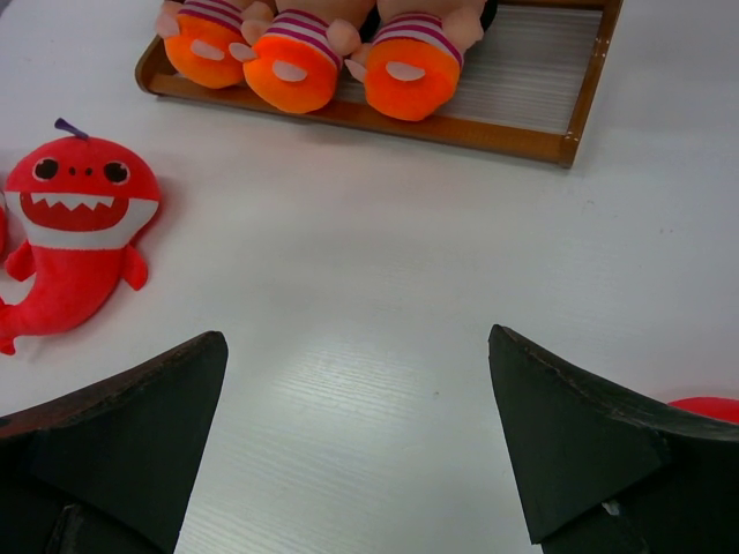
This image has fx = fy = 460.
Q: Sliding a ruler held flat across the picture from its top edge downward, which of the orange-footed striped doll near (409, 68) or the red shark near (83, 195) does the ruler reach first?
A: The orange-footed striped doll.
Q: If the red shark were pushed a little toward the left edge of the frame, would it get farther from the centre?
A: Yes.
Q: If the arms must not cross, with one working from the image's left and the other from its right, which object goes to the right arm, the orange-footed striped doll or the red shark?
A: The orange-footed striped doll.
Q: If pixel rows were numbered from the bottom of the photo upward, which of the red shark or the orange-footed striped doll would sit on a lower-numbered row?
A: The red shark.
